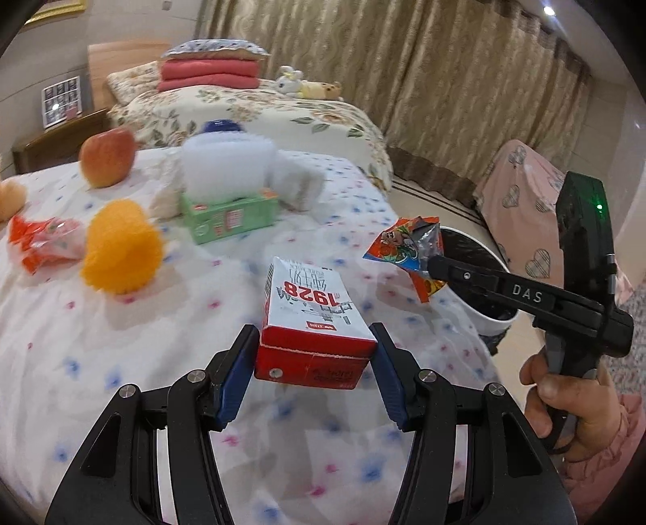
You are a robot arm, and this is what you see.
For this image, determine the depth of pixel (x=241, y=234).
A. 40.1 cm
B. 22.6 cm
B. 22.6 cm
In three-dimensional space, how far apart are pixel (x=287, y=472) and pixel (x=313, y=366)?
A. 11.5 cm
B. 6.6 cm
B. 6.6 cm
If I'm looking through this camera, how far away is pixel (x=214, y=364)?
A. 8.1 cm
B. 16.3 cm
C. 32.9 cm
A. 8.1 cm
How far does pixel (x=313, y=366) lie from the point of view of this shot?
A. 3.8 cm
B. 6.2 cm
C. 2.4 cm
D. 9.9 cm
D. 9.9 cm
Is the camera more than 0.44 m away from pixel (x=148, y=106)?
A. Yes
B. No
A. Yes
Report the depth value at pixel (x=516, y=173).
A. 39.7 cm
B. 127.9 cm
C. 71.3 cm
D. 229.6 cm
B. 127.9 cm
